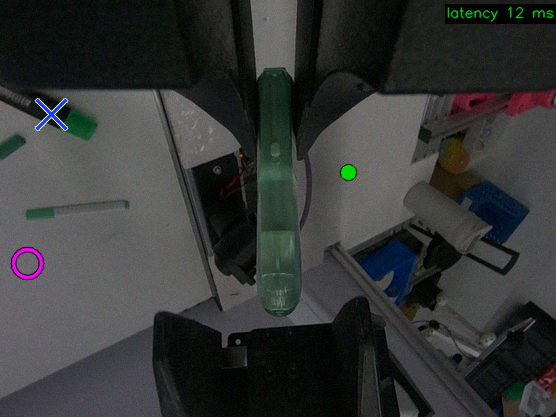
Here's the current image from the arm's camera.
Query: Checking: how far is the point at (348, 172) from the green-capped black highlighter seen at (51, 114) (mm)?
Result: 516 millimetres
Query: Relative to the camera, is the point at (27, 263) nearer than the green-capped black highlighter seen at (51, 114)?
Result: no
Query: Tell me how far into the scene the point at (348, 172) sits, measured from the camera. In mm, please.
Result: 695 millimetres
